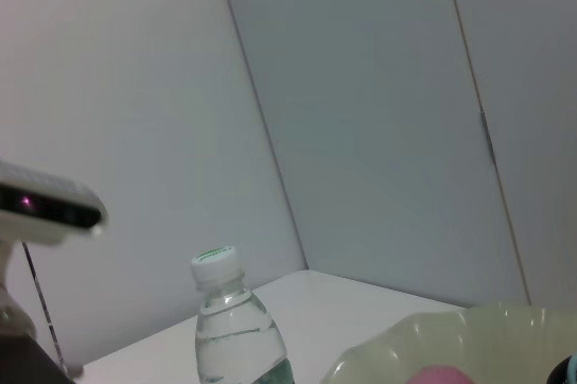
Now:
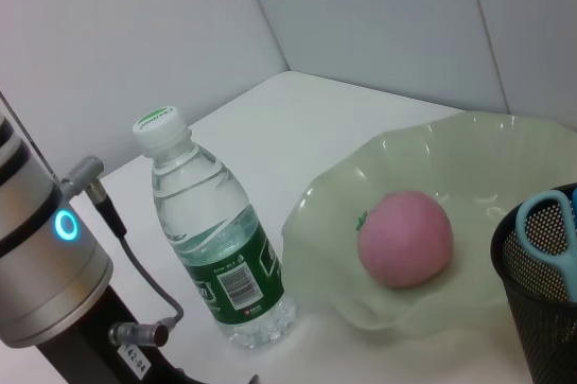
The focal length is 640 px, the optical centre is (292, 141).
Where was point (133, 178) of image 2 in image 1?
[142, 356]
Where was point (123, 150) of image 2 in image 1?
[135, 329]
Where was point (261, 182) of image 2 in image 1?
hidden
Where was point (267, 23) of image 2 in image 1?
[294, 221]
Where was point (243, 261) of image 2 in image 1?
out of view
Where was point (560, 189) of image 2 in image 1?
out of view
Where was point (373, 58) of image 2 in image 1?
[398, 257]
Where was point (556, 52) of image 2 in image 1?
out of view
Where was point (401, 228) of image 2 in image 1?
out of view
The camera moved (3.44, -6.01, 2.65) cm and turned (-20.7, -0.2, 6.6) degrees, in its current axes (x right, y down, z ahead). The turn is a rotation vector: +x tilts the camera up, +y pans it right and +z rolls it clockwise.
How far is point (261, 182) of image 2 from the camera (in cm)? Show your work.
Same point in image 1: hidden, so can't triangulate
Estimated depth ≈ 66.6 cm
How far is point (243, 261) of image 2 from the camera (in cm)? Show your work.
Same point in image 1: out of view, so can't triangulate
Estimated depth ≈ 42.1 cm
